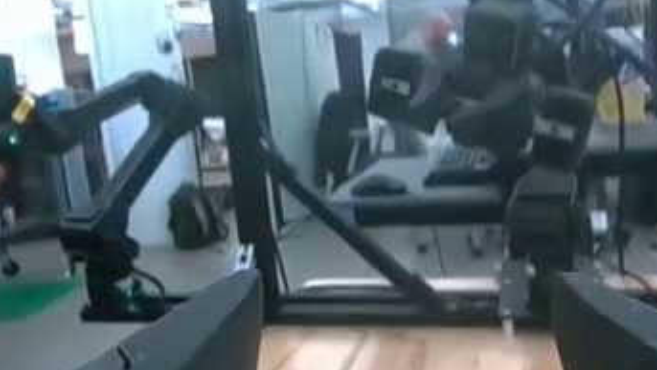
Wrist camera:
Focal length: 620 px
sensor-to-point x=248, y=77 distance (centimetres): 76.3
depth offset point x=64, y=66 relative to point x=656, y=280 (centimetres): 381.4
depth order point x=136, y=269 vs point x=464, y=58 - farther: point x=136, y=269
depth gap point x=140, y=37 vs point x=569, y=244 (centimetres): 365.7
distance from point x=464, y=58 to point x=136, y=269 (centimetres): 61.9
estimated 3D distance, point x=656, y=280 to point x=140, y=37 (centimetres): 414.5
